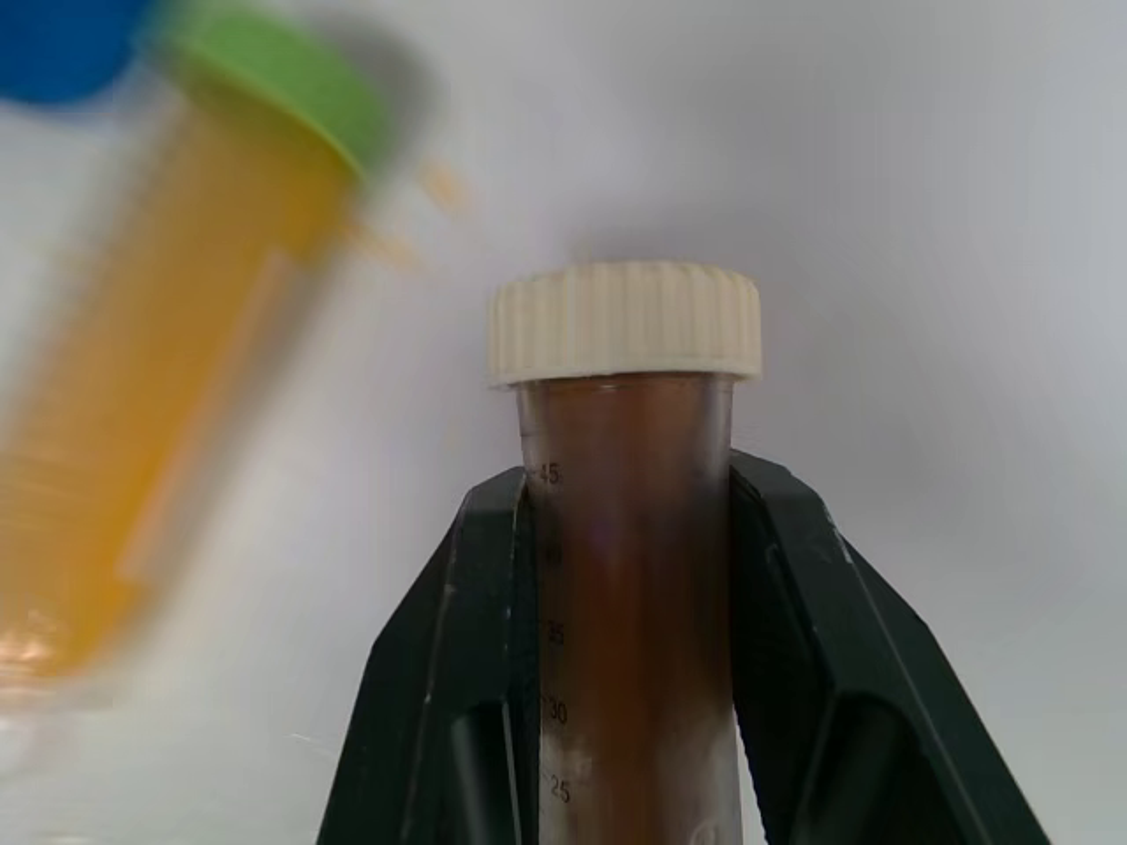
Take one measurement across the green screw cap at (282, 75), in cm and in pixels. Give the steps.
True size ≈ 1.3 cm
Edges: (267, 102), (306, 33)
Apparent size = √((306 − 267)² + (102 − 33)²) = 79 px
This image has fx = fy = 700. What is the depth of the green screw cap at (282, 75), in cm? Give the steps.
Depth = focal length × true size / apparent size = 700 × 1.3 / 79 = 11.5 cm
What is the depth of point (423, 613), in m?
0.067
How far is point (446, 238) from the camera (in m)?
0.133
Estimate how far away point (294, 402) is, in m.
0.129
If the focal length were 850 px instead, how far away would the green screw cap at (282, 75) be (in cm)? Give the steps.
Depth = focal length × true size / apparent size = 850 × 1.3 / 79 = 14.0 cm
